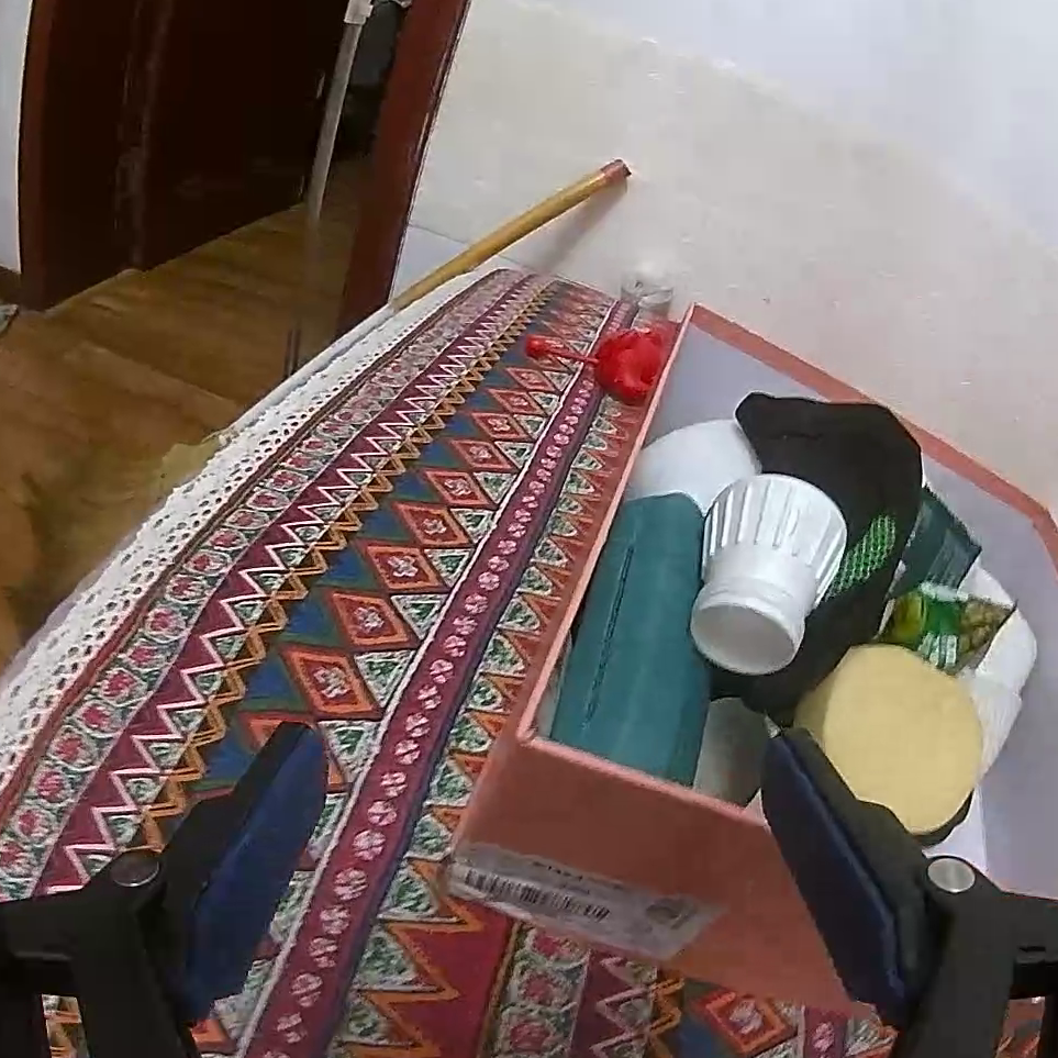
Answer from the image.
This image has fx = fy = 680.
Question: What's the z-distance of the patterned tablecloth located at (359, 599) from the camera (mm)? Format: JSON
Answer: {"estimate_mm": 310}

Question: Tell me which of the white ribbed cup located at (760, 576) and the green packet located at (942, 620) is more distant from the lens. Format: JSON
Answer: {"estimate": "green packet"}

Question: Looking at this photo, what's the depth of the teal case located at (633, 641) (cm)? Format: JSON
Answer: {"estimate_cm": 23.0}

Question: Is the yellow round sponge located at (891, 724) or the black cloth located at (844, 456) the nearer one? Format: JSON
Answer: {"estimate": "yellow round sponge"}

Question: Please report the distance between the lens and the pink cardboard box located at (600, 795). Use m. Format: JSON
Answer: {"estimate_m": 0.155}

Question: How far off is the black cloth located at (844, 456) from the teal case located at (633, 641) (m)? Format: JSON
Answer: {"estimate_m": 0.140}

